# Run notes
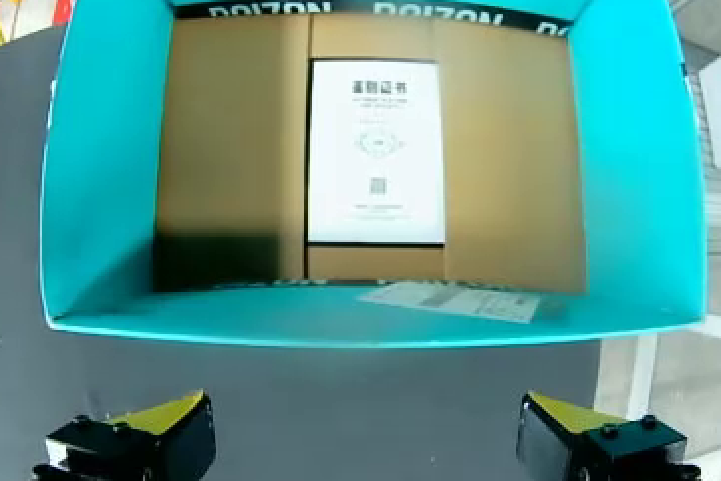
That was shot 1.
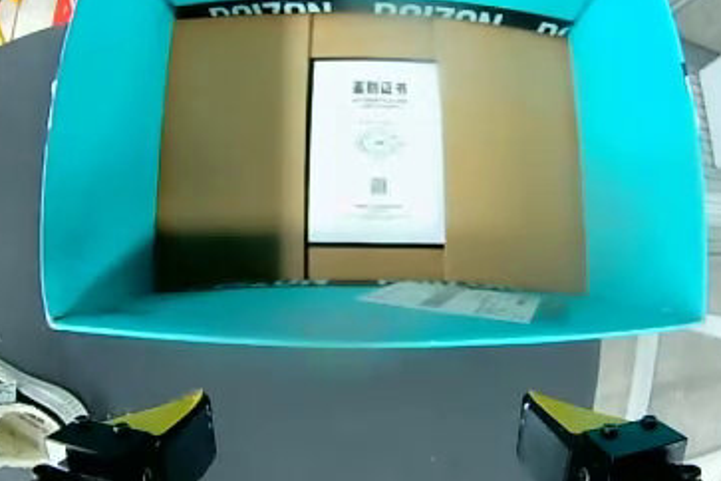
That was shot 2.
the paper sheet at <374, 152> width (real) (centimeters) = 11
